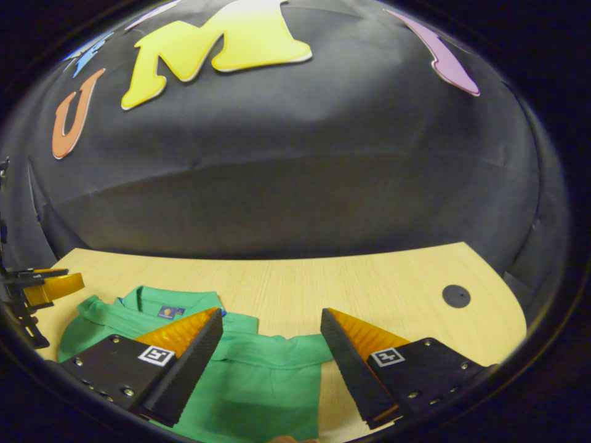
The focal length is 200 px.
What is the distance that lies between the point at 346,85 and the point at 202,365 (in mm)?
360

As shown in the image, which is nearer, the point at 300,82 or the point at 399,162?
the point at 300,82

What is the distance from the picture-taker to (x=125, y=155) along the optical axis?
0.242m

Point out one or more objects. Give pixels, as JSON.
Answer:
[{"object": "green shirt", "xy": [258, 381]}]

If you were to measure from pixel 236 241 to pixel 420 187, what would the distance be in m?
0.330

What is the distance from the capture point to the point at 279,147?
0.250 metres

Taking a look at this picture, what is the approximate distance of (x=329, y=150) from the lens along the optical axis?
253 mm

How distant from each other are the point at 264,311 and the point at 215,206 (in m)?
0.190

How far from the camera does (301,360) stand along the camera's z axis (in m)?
0.150

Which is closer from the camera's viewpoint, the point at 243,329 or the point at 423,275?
the point at 243,329

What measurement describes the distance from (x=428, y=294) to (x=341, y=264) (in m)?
0.151

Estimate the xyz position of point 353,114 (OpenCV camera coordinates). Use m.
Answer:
(0.084, -0.165, 0.227)

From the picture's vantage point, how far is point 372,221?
31.0cm

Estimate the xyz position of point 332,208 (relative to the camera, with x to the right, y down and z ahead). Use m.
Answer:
(0.056, -0.023, 0.297)

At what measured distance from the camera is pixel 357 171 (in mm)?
268

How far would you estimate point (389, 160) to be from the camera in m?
0.259

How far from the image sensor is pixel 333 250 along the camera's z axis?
33.9cm

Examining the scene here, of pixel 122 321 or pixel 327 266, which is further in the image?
pixel 327 266
